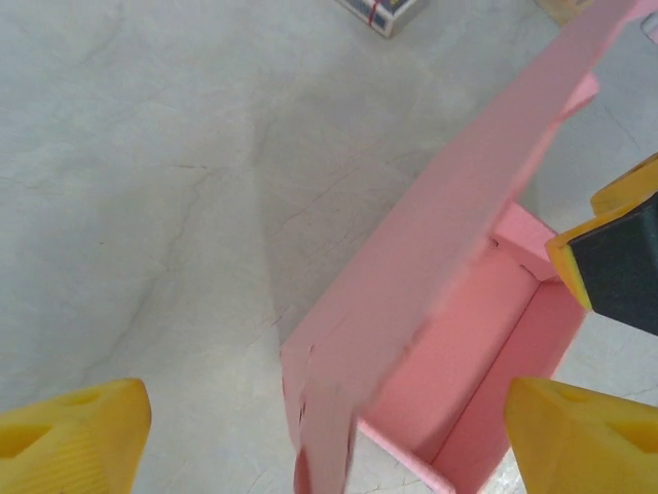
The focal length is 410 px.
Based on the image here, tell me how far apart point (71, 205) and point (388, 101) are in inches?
8.72

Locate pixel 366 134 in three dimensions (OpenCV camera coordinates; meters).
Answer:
(0.030, -0.080, 0.282)

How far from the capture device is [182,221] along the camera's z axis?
0.251 metres

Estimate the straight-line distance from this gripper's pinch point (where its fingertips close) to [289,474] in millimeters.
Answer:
156

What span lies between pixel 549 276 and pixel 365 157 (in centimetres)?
14.0

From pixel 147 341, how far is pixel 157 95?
163 mm

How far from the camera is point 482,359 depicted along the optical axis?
0.809 ft

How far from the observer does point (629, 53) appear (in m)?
0.331

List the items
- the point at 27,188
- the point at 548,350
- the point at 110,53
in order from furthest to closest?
the point at 110,53 → the point at 27,188 → the point at 548,350

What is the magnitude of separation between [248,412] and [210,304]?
6.5 cm

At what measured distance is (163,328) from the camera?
0.761ft

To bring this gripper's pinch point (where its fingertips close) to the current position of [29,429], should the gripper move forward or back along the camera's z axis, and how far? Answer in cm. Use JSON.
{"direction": "back", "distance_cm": 2.2}

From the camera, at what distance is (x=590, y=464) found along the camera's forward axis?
0.066 meters

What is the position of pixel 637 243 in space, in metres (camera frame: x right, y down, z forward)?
(0.120, -0.002, 0.152)

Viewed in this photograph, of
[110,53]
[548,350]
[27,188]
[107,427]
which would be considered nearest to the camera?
[107,427]

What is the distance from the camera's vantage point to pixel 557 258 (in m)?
0.189

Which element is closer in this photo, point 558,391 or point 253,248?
point 558,391

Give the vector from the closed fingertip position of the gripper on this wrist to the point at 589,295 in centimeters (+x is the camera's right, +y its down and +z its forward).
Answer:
(11.9, -1.4, 8.8)

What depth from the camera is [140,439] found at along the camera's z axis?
91 mm

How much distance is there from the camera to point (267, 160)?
0.881ft

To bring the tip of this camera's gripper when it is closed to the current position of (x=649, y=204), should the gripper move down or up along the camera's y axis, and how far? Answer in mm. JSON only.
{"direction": "up", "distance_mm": 51}

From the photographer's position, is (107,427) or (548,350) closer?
(107,427)

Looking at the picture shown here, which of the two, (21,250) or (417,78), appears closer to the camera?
(21,250)

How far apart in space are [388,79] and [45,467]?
29.8 cm

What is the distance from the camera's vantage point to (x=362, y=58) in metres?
0.300

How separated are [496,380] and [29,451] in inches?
9.16

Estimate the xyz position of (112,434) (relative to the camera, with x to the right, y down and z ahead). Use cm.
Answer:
(-4.2, 3.7, 7.9)
